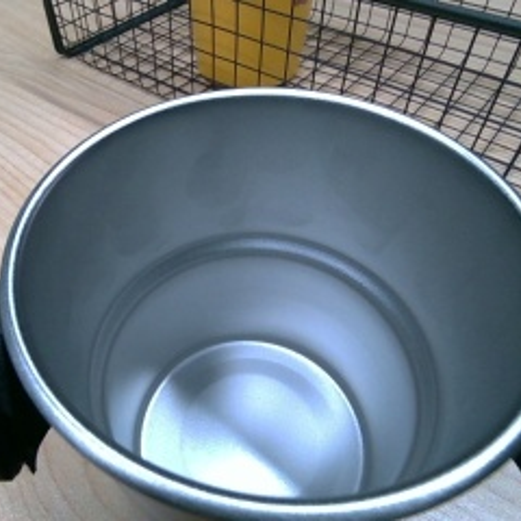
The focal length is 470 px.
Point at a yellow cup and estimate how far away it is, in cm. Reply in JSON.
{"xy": [244, 22], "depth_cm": 23.1}
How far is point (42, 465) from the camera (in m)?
0.133
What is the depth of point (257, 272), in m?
0.106
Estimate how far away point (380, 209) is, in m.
0.090
